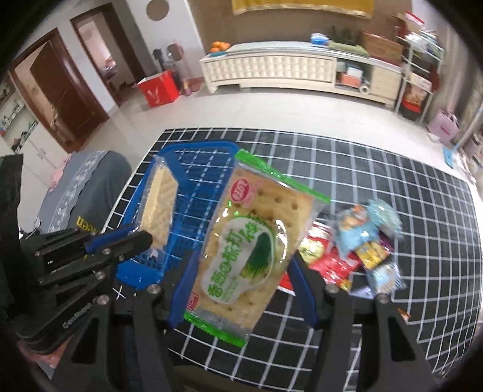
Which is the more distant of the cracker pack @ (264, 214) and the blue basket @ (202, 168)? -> blue basket
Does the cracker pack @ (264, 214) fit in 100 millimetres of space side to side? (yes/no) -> Yes.
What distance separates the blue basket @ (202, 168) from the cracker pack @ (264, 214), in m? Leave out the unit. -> 0.376
